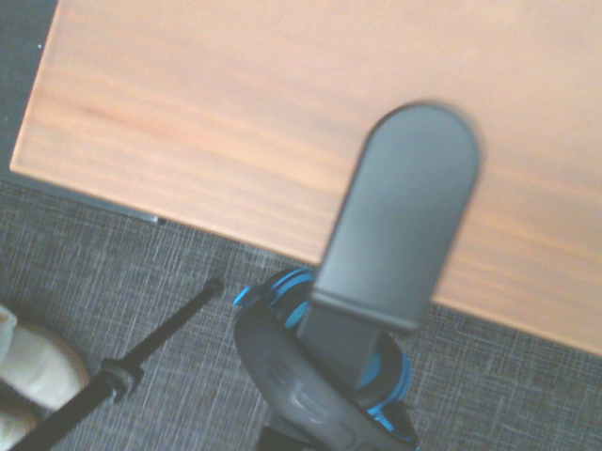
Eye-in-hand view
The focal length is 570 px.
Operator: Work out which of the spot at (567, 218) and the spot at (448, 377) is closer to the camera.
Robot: The spot at (567, 218)
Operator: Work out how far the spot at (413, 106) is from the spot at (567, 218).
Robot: 2.4 in
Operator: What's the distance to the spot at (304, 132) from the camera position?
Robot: 7.5 in
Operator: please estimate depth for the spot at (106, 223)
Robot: 37.1 in
